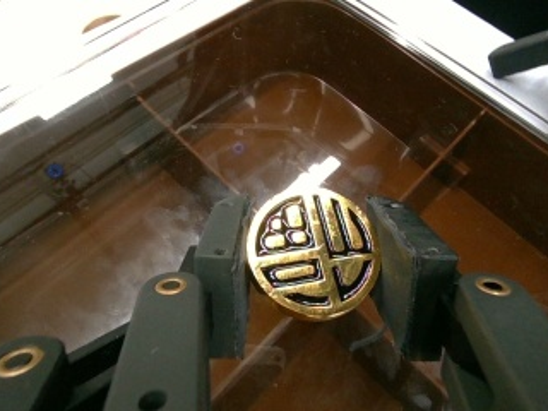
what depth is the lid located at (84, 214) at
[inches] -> 7.8 in.
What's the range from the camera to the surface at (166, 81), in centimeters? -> 19.1 cm.
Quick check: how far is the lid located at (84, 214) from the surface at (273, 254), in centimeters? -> 14.8 cm.
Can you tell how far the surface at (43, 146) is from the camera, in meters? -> 0.163 m.
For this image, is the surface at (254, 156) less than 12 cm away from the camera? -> No.
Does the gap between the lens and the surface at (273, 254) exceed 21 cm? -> No.
